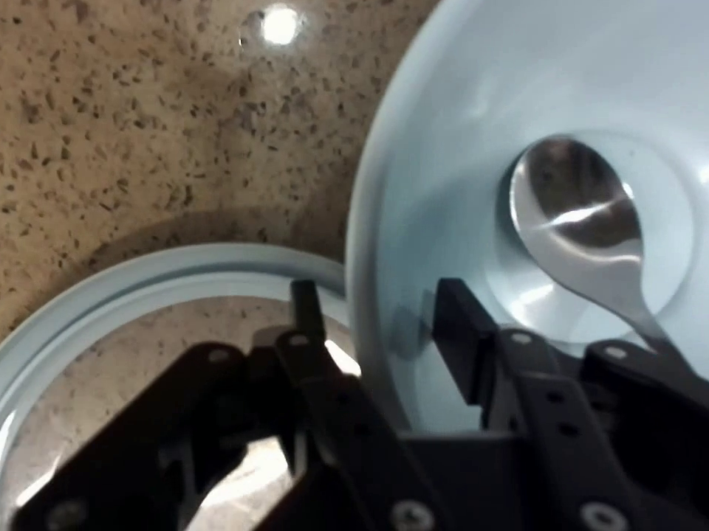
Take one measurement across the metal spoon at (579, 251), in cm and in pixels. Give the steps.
Actual span ≈ 3.7 cm
Edges: (536, 264), (641, 234)
Span in pixels = √((641 - 536)² + (264 - 234)²) = 109 px
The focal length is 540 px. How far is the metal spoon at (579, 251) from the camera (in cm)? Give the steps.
Depth = focal length × actual span / span in pixels = 540 × 3.7 / 109 = 18.3 cm
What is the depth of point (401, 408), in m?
0.159
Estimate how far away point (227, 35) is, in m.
0.182
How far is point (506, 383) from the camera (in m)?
0.107
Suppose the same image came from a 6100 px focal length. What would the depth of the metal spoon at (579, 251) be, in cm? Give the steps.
Depth = focal length × actual span / span in pixels = 6100 × 3.7 / 109 = 207.1 cm
